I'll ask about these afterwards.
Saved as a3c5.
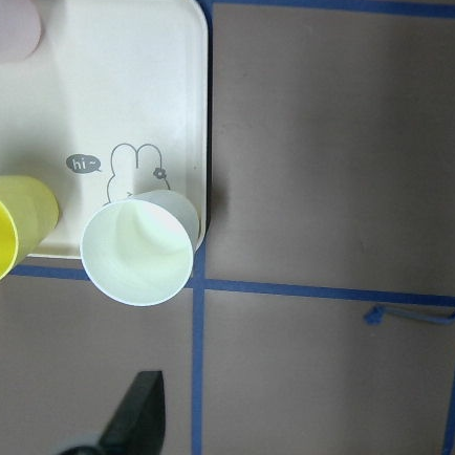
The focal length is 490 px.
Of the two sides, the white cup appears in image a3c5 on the left.
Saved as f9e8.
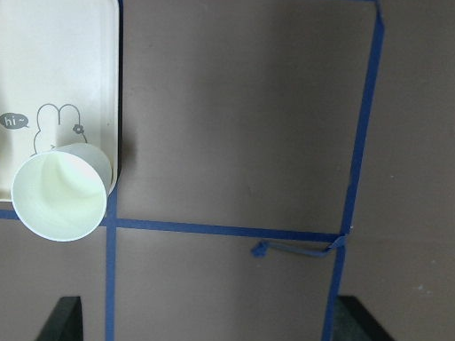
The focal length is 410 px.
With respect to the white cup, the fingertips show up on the right side of the frame.
